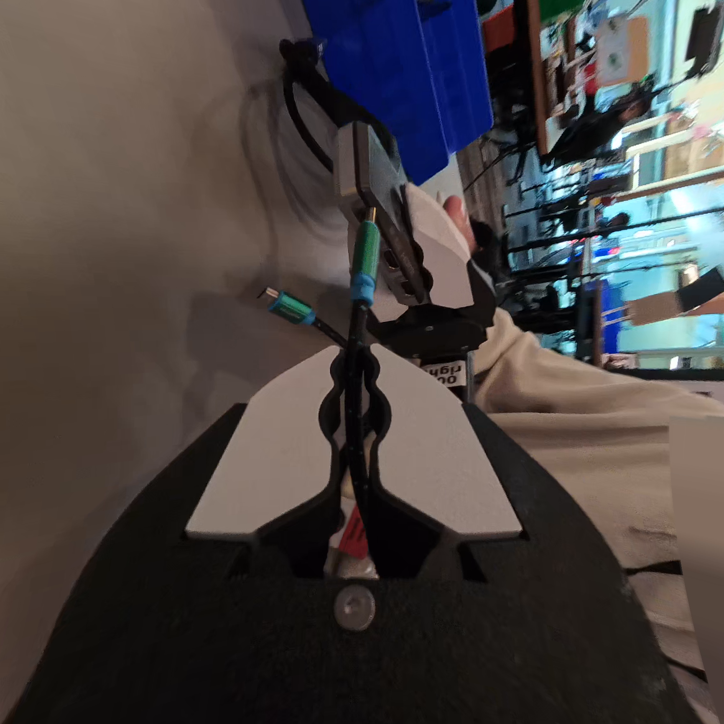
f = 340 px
depth of point 273,322
Answer in centimetres.
Answer: 27.9
From where this photo was taken, how far away is point 584,289, in centimetres?
Answer: 262.6
Give me the depth of point 666,284. Answer in centimetres.
Answer: 400.7
Give me the depth of point 409,253. Answer in centimetres.
Answer: 18.1
Range to point 201,78, in centimetres?
Answer: 23.6
